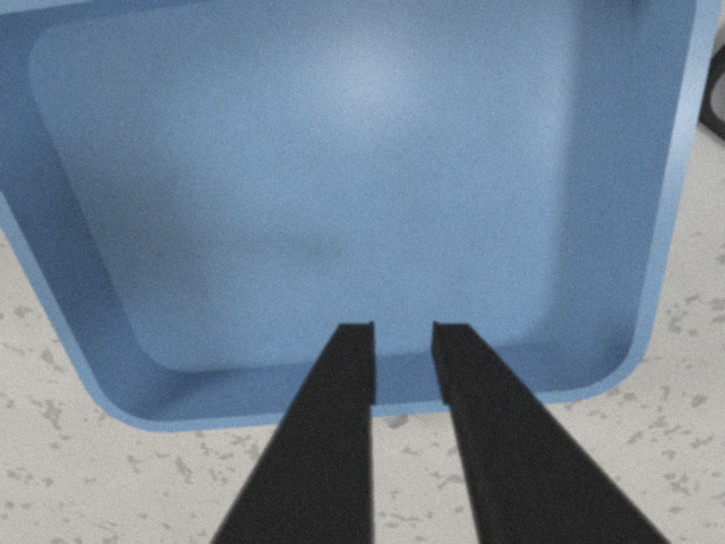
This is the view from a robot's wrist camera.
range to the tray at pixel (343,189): 143 mm
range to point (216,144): 137 mm
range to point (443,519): 222 mm
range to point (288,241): 152 mm
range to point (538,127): 133 mm
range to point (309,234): 150 mm
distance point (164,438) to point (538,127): 198 mm
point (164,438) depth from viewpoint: 199 mm
